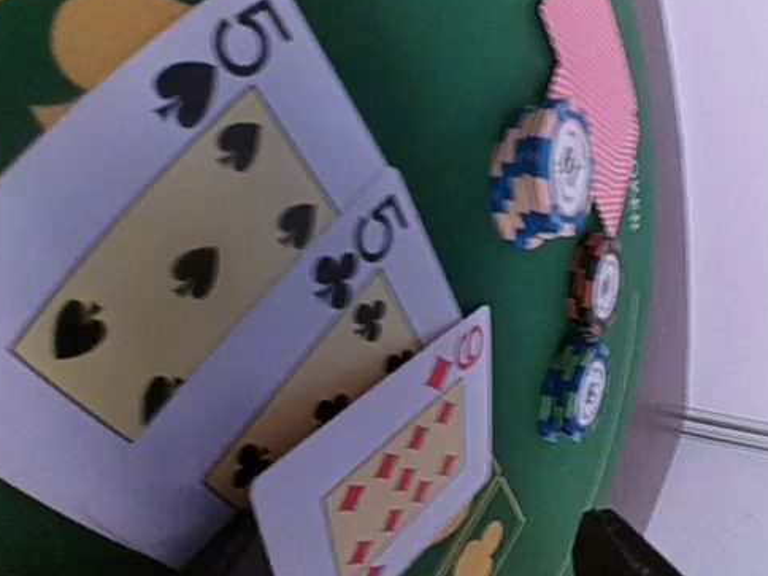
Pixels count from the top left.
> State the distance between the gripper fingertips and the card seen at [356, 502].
2.8 centimetres
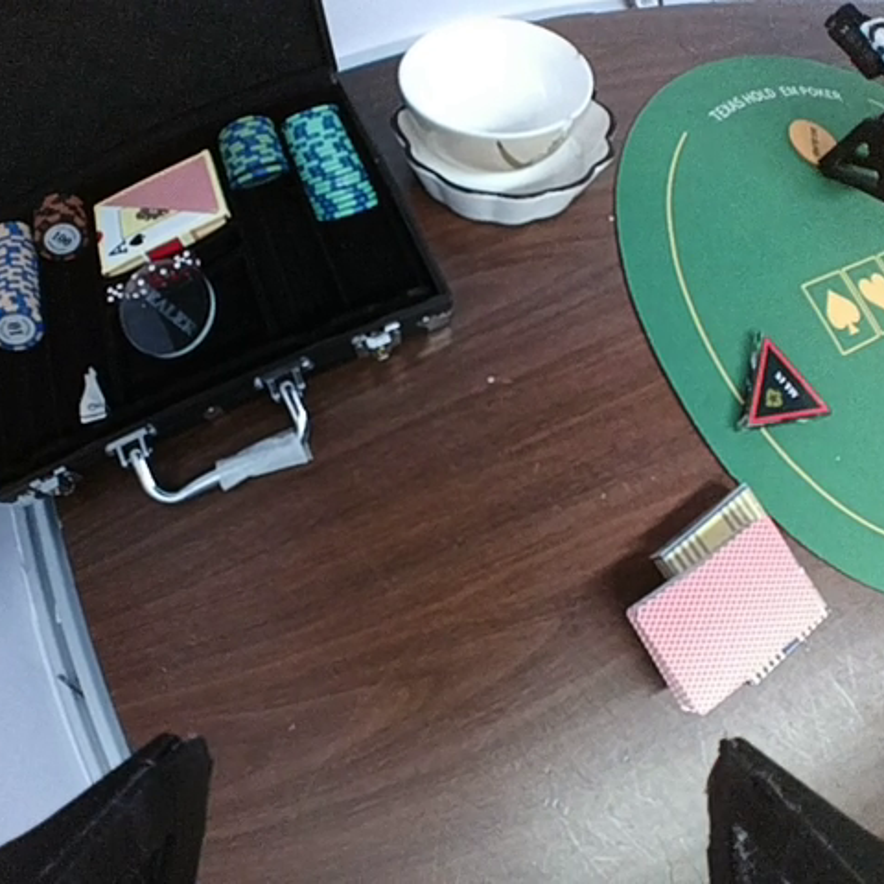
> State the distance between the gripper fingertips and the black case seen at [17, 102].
44.8 centimetres
